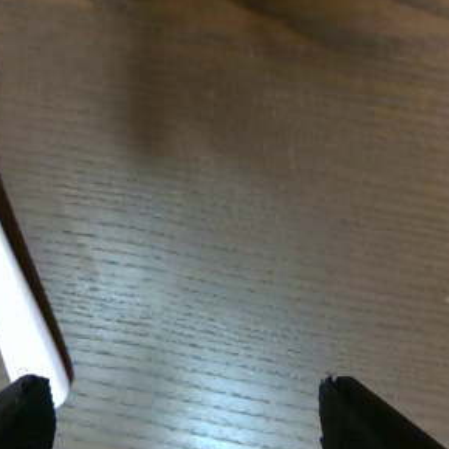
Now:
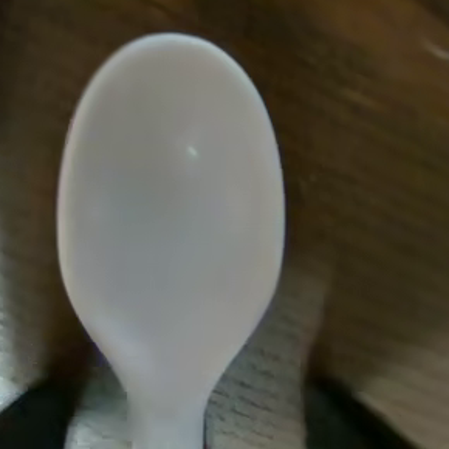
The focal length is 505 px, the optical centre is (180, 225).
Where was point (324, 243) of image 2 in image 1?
[13, 68]
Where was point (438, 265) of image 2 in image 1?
[72, 65]
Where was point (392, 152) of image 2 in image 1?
[23, 16]
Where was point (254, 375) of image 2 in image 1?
[13, 151]
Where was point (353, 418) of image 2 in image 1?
on the gripper
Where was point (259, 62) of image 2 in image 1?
out of view
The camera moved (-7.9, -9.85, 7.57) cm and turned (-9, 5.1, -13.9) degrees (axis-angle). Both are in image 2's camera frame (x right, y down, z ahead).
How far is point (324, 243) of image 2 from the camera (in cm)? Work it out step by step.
Same point in image 1: (13, 68)
Lens distortion: small
Corrected for the turn = (13, 68) rotated by (9, -5.1, 13.9) degrees = (6, -77)
Shift in y = -77 - 243 = -320 px
Pixels from centre = -77 - 225 = -302 px
Depth = (focal length * move down - pixels from centre * move ahead) / shift = (505 * (-9.85) - (-302) * 7.57) / (-320) = (-4974.25 - (-2286.14)) / (-320) = -2688.11 / (-320) = 8.4 cm
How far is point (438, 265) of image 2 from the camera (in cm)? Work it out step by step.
Same point in image 1: (72, 65)
Lens distortion: small
Corrected for the turn = (72, 65) rotated by (9, -5.1, 13.9) degrees = (71, -61)
Shift in x = 71 - 438 = -367 px
Pixels from centre = 71 - 180 = -109 px
Depth = (focal length * move right - pixels from centre * move ahead) / shift = (505 * (-7.9) - (-109) * 7.57) / (-367) = (-3989.5 - (-825.13)) / (-367) = -3164.37 / (-367) = 8.6 cm
